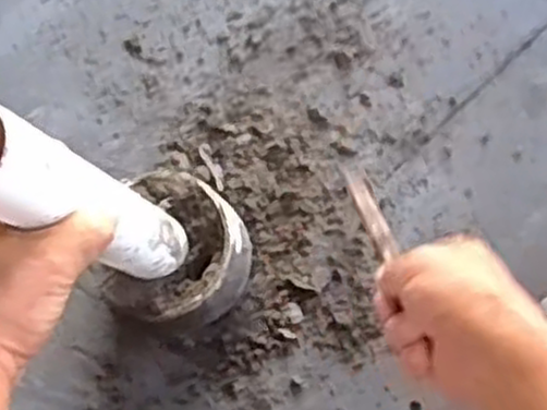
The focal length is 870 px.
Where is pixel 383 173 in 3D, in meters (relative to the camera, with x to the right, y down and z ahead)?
(0.091, -0.026, 0.727)

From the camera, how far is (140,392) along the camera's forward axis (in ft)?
2.258

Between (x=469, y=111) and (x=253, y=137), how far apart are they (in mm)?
186

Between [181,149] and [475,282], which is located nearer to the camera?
[475,282]

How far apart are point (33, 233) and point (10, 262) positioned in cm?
2.0

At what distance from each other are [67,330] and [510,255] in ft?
1.186

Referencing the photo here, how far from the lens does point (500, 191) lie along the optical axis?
0.724m

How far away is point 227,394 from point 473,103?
320 millimetres

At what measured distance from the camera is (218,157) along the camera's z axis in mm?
726

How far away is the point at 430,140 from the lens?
733 mm

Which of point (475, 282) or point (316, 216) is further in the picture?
point (316, 216)

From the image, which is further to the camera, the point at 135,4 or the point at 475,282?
the point at 135,4

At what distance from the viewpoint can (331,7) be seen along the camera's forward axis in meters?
0.766

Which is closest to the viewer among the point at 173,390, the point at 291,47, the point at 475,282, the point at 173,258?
the point at 475,282

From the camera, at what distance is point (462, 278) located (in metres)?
0.487

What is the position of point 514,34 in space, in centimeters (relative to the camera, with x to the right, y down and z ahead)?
(21.1, -14.9, 76.5)

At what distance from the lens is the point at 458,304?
1.569 ft

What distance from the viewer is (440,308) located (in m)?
0.485

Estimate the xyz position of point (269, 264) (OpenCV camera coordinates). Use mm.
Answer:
(-3, 48, 708)

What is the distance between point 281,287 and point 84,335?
0.537ft

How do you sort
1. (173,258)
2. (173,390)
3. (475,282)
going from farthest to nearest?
1. (173,390)
2. (173,258)
3. (475,282)

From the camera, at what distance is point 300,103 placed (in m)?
0.740

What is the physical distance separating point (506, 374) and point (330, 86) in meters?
0.354
